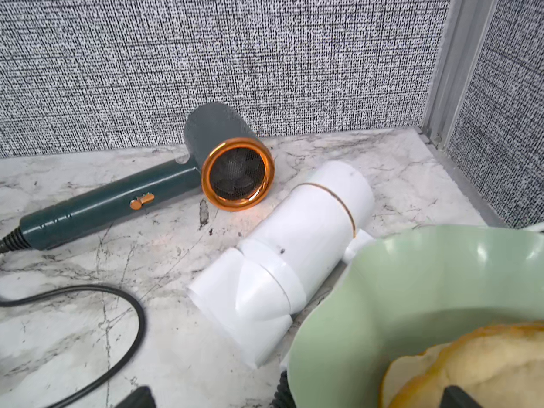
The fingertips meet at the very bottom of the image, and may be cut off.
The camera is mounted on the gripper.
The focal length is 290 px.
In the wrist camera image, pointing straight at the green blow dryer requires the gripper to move up.
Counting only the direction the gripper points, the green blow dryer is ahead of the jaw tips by 23.8 centimetres.
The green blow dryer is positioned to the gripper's left.
